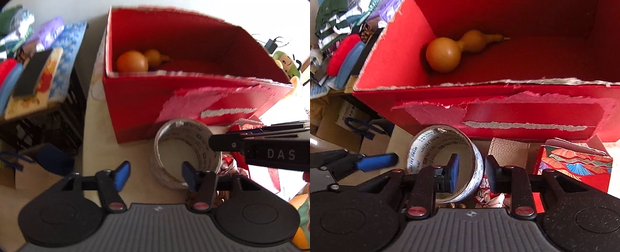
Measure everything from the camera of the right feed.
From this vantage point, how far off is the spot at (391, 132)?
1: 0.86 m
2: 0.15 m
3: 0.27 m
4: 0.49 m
1
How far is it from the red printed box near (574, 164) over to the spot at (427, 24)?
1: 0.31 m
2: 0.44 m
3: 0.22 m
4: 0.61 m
1
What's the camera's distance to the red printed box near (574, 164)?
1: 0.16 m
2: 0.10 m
1
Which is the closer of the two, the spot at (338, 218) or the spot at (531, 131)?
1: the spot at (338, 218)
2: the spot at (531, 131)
1
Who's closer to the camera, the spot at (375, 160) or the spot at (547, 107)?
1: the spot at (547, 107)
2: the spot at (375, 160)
1
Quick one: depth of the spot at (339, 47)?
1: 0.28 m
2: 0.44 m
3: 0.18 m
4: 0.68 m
2
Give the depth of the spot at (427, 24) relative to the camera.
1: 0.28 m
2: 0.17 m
1
